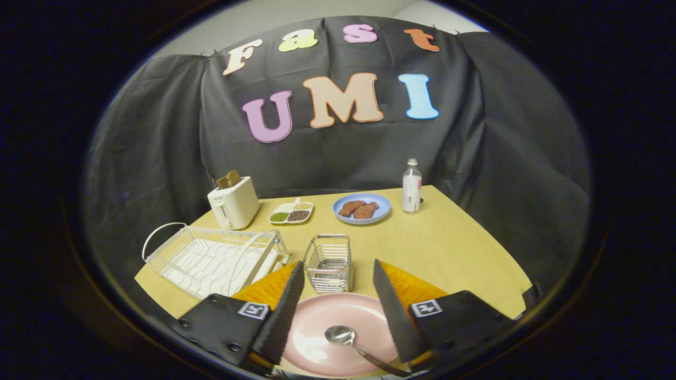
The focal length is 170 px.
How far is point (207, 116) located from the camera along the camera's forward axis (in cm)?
75.3

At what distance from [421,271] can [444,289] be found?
3.07 inches

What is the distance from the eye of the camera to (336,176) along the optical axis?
35.27 inches

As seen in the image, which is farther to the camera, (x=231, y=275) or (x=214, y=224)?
(x=214, y=224)

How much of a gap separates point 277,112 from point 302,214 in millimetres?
628

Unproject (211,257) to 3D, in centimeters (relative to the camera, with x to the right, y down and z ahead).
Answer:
(-39.3, 21.0, 38.4)

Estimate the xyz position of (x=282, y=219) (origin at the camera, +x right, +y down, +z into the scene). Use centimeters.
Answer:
(-21.2, 9.6, 60.0)

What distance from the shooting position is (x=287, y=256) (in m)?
0.413

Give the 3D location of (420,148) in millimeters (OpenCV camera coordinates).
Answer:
(399, -280, 780)

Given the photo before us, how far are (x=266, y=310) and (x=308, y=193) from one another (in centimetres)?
90.8

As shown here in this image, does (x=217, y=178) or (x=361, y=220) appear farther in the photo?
(x=217, y=178)

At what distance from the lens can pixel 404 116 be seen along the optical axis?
72.8 cm

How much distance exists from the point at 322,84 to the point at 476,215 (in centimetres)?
121.0

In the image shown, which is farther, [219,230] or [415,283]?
[219,230]

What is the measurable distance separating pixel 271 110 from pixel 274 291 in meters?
0.956

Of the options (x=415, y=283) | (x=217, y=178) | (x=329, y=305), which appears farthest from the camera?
(x=217, y=178)

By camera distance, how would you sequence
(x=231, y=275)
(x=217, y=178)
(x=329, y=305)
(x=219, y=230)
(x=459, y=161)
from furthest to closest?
(x=217, y=178) → (x=459, y=161) → (x=219, y=230) → (x=231, y=275) → (x=329, y=305)

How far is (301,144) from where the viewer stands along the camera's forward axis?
83.3cm

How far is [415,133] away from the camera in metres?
0.754

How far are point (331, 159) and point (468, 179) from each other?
2.550ft

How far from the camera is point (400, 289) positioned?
89 mm

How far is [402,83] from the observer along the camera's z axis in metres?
0.650

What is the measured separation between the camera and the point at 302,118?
2.540 feet
